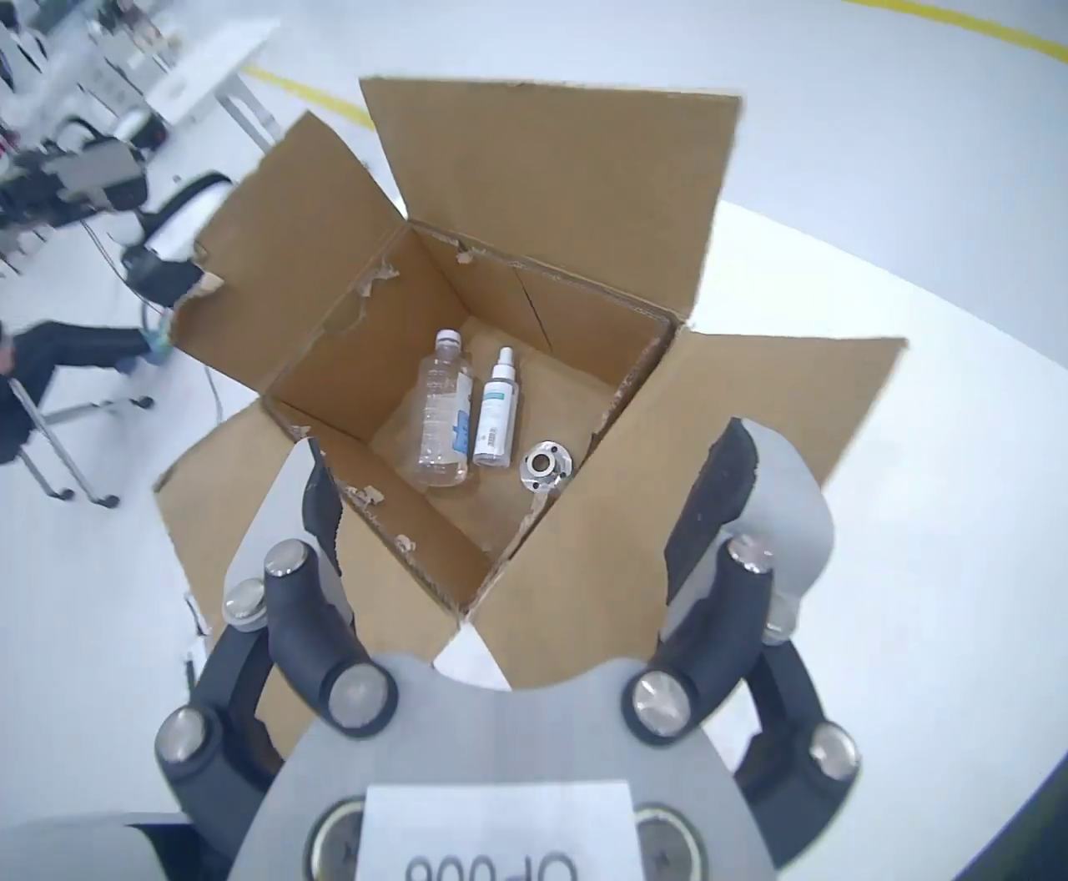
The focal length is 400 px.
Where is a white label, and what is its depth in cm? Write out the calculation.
Pixel: (498, 399)
Endpoints: (491, 454), (500, 381)
Size in pixels = √((500 − 491)² + (454 − 381)²) = 74 px
Actual size ≈ 8.0 cm
Distance from the camera = focal length × actual size / size in pixels = 400 × 8.0 / 74 = 43.2 cm
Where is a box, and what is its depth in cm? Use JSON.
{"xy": [554, 234], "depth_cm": 28.4}
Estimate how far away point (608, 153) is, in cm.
21.4
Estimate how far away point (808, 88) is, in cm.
122.4
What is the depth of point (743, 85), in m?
1.318
